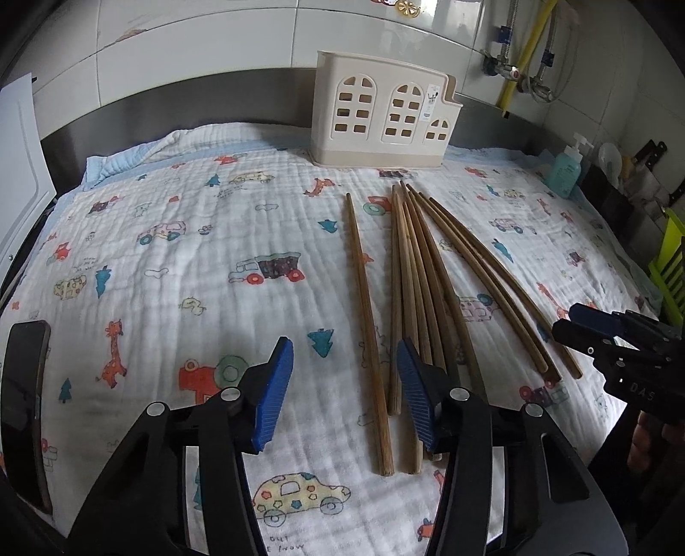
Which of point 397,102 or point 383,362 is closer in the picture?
point 383,362

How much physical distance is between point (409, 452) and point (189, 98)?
0.46 meters

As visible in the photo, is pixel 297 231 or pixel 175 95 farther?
pixel 175 95

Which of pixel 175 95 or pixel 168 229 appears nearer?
pixel 168 229

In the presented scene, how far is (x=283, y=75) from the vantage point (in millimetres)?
293

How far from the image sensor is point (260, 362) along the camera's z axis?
138 millimetres

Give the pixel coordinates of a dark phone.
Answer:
(25,410)

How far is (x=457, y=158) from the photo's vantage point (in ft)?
1.32

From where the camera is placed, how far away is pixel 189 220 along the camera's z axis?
20.8cm

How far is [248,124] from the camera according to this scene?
0.32m

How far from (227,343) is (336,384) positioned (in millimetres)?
68

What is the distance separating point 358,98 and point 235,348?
269mm

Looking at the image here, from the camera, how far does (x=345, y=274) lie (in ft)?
0.62

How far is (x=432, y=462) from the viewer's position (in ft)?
0.36

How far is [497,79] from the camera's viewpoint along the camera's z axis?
0.38m

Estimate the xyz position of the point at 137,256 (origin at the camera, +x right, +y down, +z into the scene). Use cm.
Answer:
(-17.5, -1.7, 17.2)

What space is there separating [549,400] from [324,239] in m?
0.22

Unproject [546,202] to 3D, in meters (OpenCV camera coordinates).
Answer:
(0.368, -0.135, 0.365)

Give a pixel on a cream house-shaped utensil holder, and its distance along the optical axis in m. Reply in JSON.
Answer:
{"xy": [383, 113], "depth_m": 0.260}
